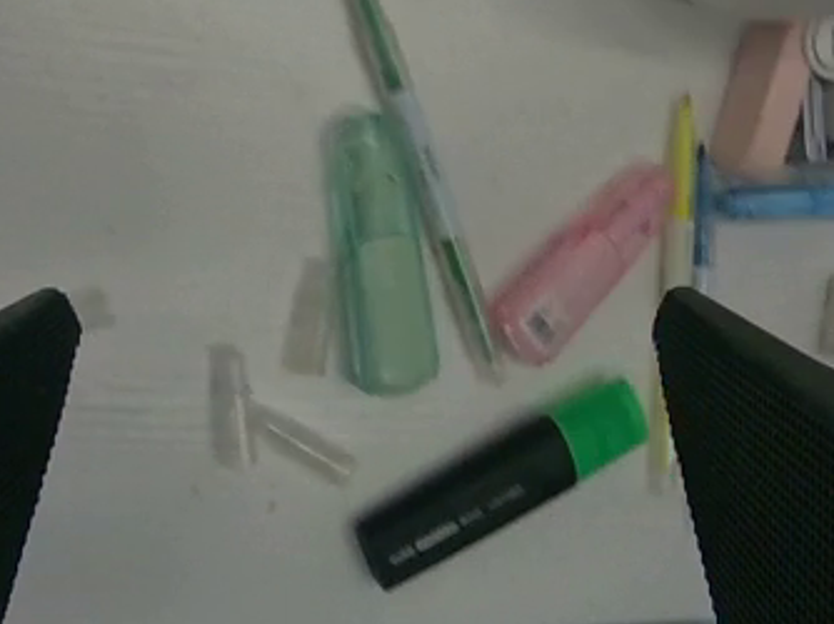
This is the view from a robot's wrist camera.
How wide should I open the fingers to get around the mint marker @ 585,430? 0.026 metres wide.
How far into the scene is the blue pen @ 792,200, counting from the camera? It's roughly 0.356 metres from the lens.
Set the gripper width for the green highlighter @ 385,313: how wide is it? Just about 0.026 metres.
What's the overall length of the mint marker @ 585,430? It comes to about 0.107 metres.
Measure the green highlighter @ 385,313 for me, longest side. It's 0.085 metres long.
